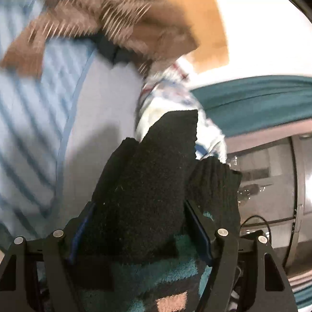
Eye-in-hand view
Could you work out the distance between the plain pale-blue sheet at (106, 100) and point (180, 46) in cm? Answer in JSON.
Answer: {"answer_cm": 33.4}
Estimate the camera's range to the plain pale-blue sheet at (106, 100). In cm, please. Answer in JSON.
Answer: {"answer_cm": 34.8}
From where this photo was taken, how far away is point (180, 46) in cm? Answer in JSON.
Answer: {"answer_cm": 41.0}
Is point (263, 121) out past 40 cm from the camera? Answer in JSON.
Answer: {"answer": true}
Estimate the distance between the camera and point (157, 94). In cm, please. Answer in JSON.
Answer: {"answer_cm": 45.3}
What's the spatial distance between point (174, 229) and point (157, 94) in cm? Answer in JSON.
Answer: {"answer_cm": 43.9}
Work out how far point (256, 100) is from the camera's viewpoint. In cm, please. Answer in JSON.
Answer: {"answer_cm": 72.3}
